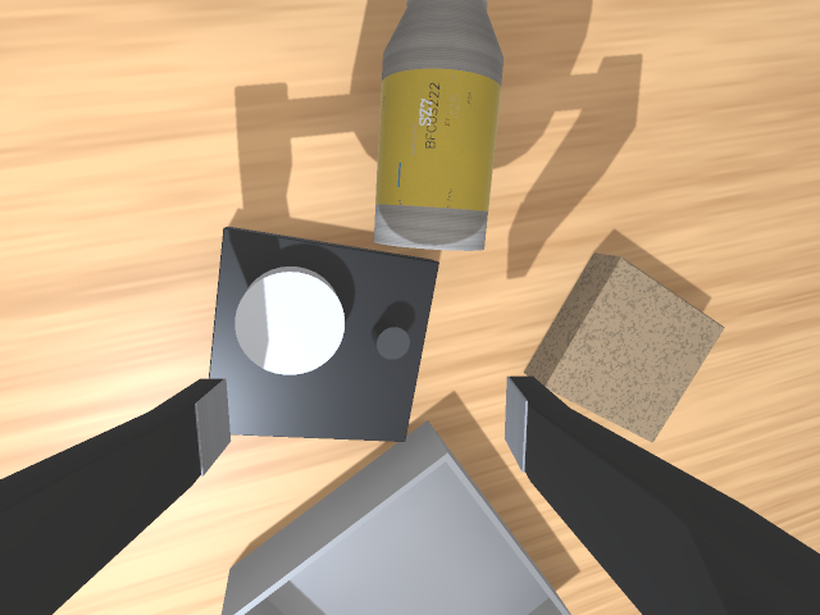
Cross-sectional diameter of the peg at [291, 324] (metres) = 0.041
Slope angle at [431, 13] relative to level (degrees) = 42
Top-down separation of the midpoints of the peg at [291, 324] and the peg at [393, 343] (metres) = 0.042
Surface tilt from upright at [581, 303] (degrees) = 0
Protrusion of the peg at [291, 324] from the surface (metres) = 0.016
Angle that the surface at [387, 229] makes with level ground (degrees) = 63
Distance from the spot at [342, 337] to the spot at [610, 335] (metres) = 0.131
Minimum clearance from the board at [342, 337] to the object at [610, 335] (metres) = 0.062
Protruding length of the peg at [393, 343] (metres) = 0.014
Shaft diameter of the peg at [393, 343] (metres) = 0.014
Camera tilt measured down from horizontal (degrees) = 71
